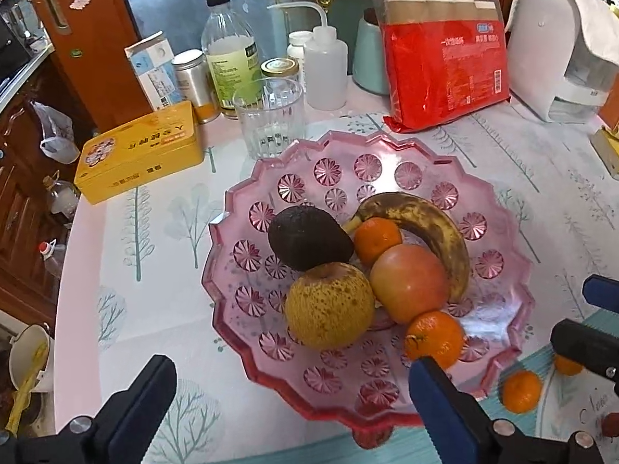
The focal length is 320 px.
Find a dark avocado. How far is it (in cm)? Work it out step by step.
Position in the image: (309, 239)
Endpoints: (270, 244), (343, 230)
Size in the image = sqrt((343 - 270)^2 + (244 - 230)^2) = 74 px
True size ≈ 6.3 cm
Depth = focal length * true size / size in the image = 320 * 6.3 / 74 = 27.2 cm
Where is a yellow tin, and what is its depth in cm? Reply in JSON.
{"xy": [142, 153], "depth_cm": 35.8}
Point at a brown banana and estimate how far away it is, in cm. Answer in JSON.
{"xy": [426, 228], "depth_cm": 27.4}
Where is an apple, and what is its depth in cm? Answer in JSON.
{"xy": [408, 283], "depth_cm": 22.9}
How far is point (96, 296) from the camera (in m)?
0.32
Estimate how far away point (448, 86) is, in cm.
34.1
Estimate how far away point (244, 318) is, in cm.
24.0
